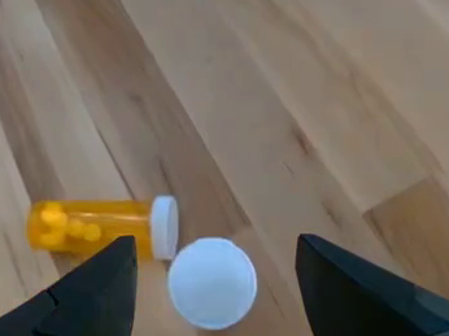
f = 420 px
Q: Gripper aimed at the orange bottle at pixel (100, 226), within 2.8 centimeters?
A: no
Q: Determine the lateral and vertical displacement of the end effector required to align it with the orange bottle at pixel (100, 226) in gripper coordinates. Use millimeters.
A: left: 47 millimeters / down: 28 millimeters
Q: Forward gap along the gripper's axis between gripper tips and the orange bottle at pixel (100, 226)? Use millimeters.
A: roughly 68 millimeters
